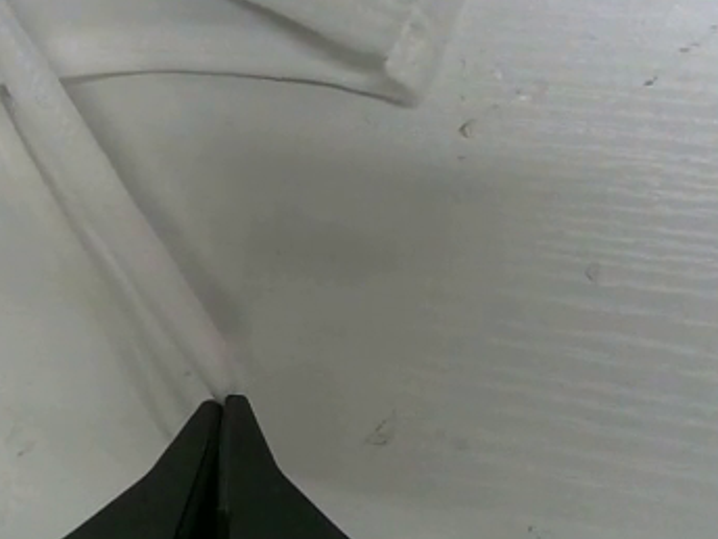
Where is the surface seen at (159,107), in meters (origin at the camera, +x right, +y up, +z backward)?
(-0.039, 0.032, -0.159)

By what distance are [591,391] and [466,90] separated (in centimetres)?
5.9

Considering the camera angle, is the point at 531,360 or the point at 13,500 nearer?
the point at 531,360

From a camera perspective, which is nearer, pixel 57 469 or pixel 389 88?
pixel 389 88

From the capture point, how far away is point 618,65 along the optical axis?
0.143m

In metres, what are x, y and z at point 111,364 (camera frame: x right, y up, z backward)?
(-0.054, -0.021, -0.174)

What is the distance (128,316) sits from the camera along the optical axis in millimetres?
170

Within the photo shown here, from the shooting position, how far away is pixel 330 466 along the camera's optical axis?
0.553 feet

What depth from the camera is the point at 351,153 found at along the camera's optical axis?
154 mm

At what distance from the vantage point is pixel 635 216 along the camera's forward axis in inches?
5.81

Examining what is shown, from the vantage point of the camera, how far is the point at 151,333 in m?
0.170

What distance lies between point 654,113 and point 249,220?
0.074 meters

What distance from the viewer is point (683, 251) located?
147 millimetres

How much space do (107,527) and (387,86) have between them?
9.4 centimetres

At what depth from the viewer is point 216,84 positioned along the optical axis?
15.6 centimetres

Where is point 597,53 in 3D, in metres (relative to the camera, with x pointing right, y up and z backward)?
(0.039, 0.036, -0.143)

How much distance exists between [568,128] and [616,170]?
11 mm

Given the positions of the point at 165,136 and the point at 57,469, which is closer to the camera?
the point at 165,136

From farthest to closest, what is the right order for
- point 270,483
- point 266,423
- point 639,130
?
point 266,423
point 639,130
point 270,483

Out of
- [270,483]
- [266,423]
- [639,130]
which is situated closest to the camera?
[270,483]

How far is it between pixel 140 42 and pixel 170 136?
0.019 metres

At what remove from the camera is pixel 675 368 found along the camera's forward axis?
0.152m

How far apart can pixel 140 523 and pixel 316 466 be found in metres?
0.084
